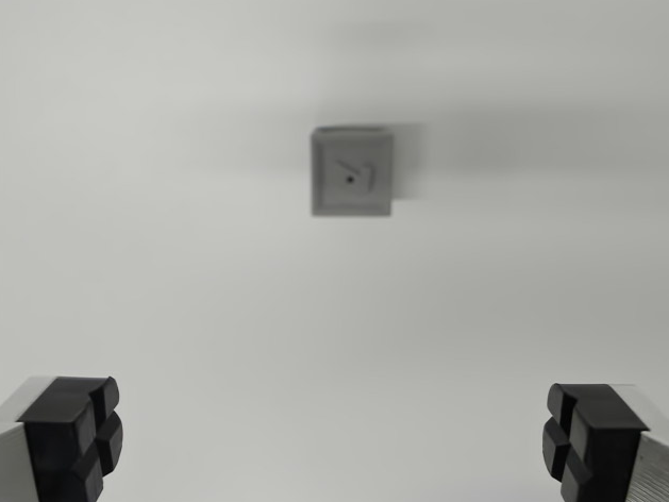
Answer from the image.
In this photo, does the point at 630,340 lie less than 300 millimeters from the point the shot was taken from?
no

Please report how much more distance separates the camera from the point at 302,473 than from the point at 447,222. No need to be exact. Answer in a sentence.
From the viewpoint, the point at 302,473 is farther than the point at 447,222 by approximately 70 millimeters.

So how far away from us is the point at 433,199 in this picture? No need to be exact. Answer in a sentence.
The camera is separated from the point at 433,199 by 411 millimeters.

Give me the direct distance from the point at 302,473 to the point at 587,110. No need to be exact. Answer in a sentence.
In the real scene, the point at 302,473 and the point at 587,110 are separated by 381 millimeters, point to point.

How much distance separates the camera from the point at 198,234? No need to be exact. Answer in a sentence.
The depth at the point at 198,234 is 426 millimeters.

